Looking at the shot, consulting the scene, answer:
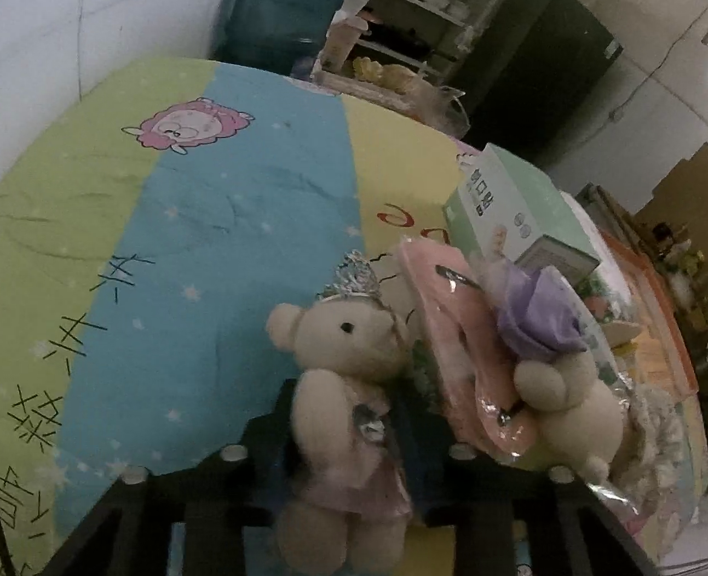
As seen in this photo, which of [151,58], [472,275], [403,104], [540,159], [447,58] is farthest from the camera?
[540,159]

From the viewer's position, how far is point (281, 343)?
120 mm

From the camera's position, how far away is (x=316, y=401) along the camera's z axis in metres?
0.089

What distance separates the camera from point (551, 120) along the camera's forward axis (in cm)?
156.4

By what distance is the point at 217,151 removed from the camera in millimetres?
188

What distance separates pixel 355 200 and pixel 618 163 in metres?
1.992

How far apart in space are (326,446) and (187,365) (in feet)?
0.219

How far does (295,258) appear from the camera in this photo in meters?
0.164

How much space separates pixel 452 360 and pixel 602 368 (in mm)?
100

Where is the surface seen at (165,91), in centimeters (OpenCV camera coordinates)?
(-15.3, -16.3, 21.0)

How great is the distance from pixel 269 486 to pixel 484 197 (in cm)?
19.6

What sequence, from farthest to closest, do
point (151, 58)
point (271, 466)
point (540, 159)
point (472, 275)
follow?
point (540, 159) → point (151, 58) → point (472, 275) → point (271, 466)

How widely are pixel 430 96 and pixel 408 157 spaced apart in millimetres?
821

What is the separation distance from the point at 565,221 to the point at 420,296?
0.123m

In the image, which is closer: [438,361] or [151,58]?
[438,361]

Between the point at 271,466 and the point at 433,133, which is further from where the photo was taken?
the point at 433,133

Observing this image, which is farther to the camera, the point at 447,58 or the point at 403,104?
the point at 447,58

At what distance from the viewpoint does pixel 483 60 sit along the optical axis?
1501mm

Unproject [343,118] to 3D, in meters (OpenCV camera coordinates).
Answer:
(-0.009, -0.149, 0.270)

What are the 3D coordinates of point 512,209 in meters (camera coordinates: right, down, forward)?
(0.089, -0.044, 0.171)

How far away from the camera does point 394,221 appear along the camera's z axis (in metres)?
0.211

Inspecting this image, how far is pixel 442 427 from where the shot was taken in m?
0.087

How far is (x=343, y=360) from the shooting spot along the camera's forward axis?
109mm
